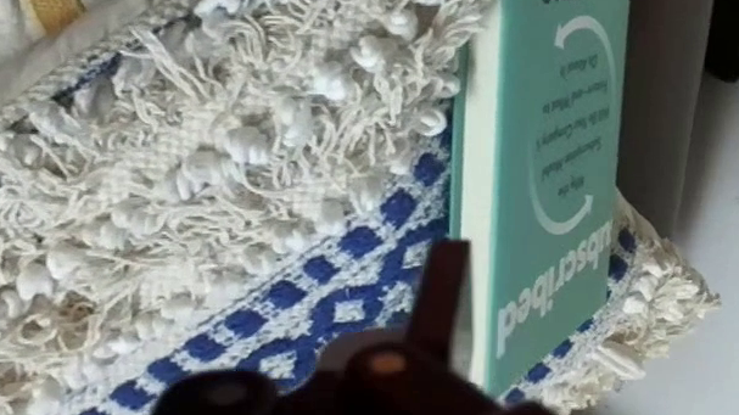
[request] Give a pixel on the Subscribed book, and its distance along the optical axis in metres.
[reply] x=565, y=117, 0.446 metres
[request] distance from camera to pixel x=279, y=132? Reply in plain English.
[reply] The distance from the camera to pixel x=279, y=132 comes out to 0.353 metres.
[request] Depth of pixel x=134, y=217 from the viewer? Reply in plain English.
[reply] Along the camera's viewing axis, pixel x=134, y=217 is 0.368 metres out.
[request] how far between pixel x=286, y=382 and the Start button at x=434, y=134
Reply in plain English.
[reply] There isn't a Start button in this view.
